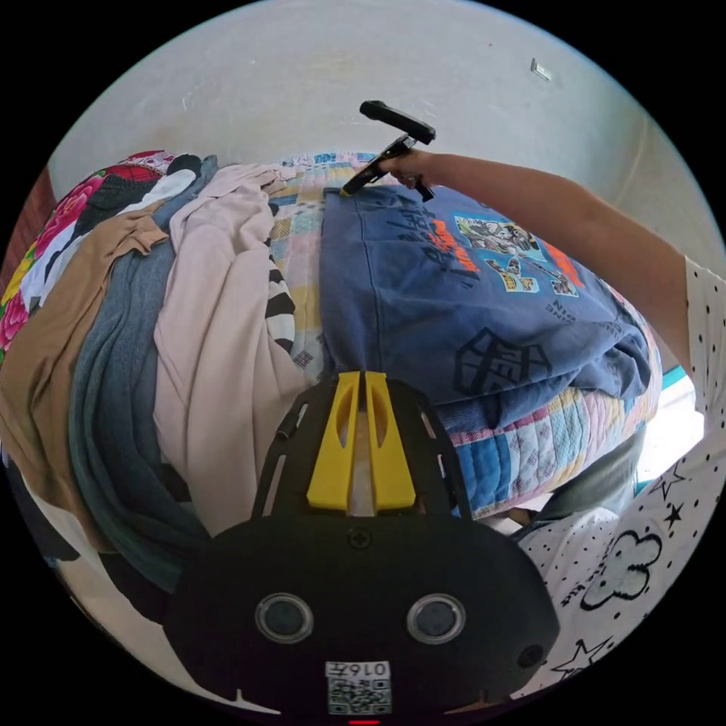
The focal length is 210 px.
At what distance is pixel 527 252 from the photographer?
0.872ft

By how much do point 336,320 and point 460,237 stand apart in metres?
0.240

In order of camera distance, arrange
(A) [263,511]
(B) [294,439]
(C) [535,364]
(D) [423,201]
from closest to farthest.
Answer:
(A) [263,511] < (B) [294,439] < (C) [535,364] < (D) [423,201]

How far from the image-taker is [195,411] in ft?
0.384

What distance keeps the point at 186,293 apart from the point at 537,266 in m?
0.456

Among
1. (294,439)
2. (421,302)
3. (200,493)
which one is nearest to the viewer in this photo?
(294,439)

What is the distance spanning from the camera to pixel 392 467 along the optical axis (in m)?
0.070

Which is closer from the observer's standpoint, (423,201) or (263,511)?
(263,511)

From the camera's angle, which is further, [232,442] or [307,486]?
[232,442]

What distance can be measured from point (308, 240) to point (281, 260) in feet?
0.168

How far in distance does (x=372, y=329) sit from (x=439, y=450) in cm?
13.2

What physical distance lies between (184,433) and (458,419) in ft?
0.666

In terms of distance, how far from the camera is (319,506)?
59 millimetres

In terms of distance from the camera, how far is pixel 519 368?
151mm

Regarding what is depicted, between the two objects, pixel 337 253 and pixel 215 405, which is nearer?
pixel 215 405

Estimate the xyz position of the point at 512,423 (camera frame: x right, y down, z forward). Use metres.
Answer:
(0.131, 0.048, 0.162)

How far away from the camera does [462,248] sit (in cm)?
25.3

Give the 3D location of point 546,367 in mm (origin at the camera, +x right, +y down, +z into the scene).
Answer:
(152, -2, 142)

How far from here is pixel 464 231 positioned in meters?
0.277

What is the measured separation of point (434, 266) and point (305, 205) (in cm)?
28.1

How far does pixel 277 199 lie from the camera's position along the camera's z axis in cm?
33.7

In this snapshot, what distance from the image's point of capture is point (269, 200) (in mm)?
338

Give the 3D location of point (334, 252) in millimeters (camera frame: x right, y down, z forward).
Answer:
(-39, -144, 238)
